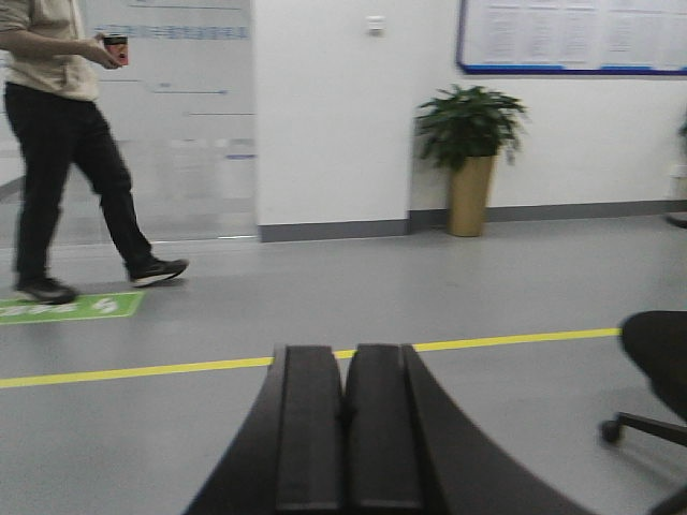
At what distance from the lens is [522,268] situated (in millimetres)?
2711

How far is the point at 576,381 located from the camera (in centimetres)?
173.7

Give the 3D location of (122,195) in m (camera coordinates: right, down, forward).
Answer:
(-0.960, -0.200, 2.349)

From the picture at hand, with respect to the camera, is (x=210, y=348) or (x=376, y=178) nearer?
(x=210, y=348)

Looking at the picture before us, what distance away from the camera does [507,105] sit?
3044mm

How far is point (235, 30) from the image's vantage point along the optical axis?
9.482ft

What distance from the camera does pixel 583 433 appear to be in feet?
4.898

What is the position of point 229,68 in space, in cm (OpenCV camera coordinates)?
(-61.5, -95.7, 293.6)

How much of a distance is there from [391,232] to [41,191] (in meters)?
1.905

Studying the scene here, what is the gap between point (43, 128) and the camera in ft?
6.700

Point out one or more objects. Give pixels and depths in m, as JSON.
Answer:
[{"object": "office chair", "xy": [657, 376], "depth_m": 1.073}]

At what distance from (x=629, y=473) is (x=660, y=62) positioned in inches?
124.96

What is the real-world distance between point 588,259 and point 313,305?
155.1 cm

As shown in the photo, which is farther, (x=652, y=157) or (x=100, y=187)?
(x=652, y=157)

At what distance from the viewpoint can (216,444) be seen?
1.457 meters

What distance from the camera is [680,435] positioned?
131.1 centimetres

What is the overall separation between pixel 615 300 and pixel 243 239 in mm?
1992

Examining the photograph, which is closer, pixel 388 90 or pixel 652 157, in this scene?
pixel 388 90
